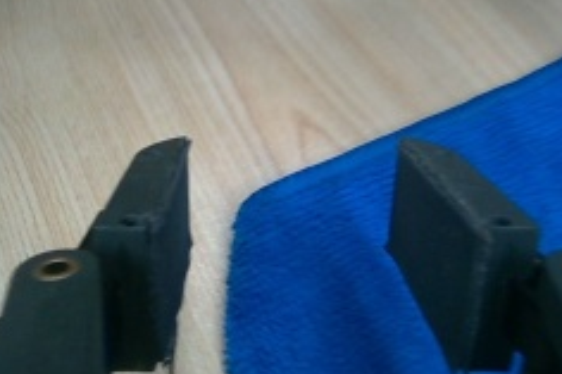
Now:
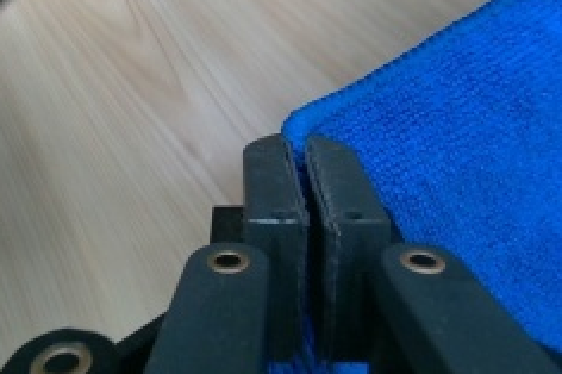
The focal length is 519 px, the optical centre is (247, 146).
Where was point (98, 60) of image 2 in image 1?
out of view
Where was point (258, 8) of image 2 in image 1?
out of view
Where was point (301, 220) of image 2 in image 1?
on the gripper
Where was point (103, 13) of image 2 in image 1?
out of view
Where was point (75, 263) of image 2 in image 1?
out of view
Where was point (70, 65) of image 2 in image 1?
out of view
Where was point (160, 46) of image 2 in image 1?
out of view
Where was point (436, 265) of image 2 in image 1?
on the gripper
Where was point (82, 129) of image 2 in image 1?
out of view
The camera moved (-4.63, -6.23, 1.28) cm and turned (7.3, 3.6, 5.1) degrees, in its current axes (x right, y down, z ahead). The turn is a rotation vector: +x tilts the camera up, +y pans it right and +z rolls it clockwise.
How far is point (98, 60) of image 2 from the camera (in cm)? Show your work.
Same point in image 1: out of view, so can't triangulate
Depth by eye ≈ 22.5 cm
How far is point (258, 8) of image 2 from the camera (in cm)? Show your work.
Same point in image 1: out of view, so can't triangulate
Depth by eye ≈ 24.3 cm
